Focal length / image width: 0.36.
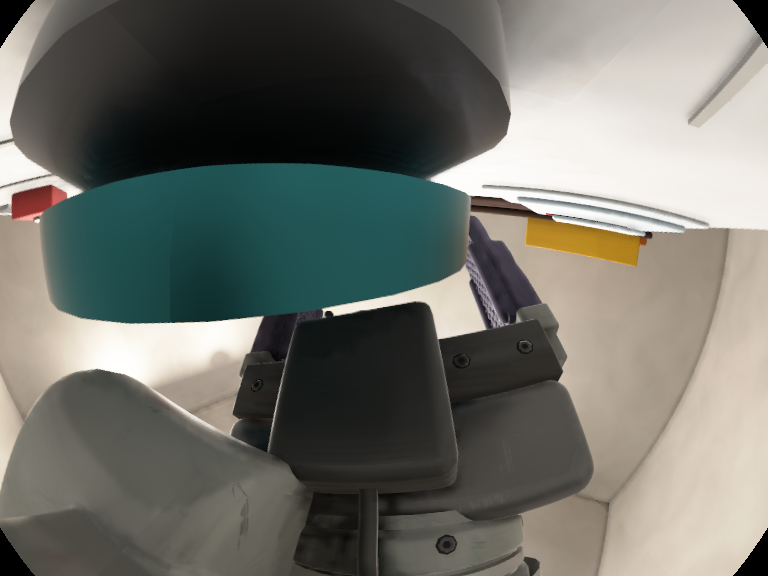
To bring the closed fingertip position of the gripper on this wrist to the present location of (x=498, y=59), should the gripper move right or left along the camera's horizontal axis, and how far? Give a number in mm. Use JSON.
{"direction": "right", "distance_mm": 19}

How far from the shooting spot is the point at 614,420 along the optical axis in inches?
43.25

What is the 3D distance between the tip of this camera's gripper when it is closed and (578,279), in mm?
1451

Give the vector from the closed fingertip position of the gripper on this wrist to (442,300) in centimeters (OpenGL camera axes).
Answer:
(37.6, -10.2, -158.0)

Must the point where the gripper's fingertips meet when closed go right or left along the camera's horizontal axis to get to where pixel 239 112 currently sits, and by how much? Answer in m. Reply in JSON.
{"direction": "left", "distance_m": 0.023}

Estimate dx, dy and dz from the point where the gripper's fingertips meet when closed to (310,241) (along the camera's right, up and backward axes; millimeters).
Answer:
(-11, -15, 125)

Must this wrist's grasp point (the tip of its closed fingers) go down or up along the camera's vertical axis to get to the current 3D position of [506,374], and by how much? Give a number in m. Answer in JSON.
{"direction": "down", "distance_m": 0.042}

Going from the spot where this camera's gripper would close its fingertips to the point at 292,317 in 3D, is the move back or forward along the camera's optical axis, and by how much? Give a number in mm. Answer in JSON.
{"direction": "back", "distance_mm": 44}

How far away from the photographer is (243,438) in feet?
0.198

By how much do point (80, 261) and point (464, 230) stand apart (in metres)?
0.073

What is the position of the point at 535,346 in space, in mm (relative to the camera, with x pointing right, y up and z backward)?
(40, -16, -64)

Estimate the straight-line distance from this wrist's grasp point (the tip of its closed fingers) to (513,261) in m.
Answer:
0.074

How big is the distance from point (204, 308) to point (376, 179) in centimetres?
2.7

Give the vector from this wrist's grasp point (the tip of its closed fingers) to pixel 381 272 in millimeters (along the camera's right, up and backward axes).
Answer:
(-3, -19, 118)

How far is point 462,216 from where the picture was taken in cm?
5.7

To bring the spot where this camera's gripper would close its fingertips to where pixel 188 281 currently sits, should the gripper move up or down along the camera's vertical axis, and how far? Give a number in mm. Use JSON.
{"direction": "down", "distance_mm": 20}

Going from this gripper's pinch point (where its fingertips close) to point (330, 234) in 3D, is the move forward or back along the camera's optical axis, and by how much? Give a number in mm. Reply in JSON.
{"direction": "back", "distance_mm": 124}

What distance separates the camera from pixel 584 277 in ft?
3.815

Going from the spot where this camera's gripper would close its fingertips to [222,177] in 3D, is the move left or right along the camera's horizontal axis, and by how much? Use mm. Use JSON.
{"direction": "left", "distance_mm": 20}

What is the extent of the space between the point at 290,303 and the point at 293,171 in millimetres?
16
